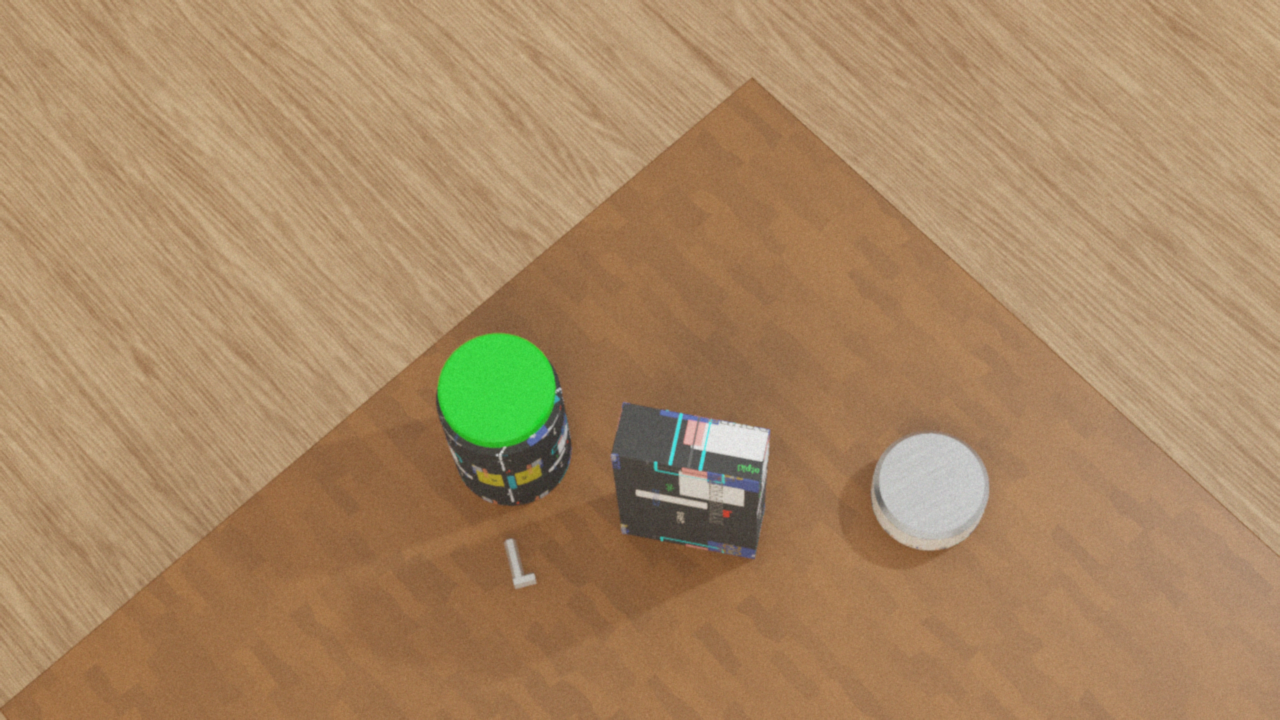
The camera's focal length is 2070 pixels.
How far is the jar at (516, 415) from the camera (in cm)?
145.9
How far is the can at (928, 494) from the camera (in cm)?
154.8
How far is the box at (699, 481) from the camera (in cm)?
139.3
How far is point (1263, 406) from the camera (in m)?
2.47
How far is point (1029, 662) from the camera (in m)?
1.50
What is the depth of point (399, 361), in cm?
253.3
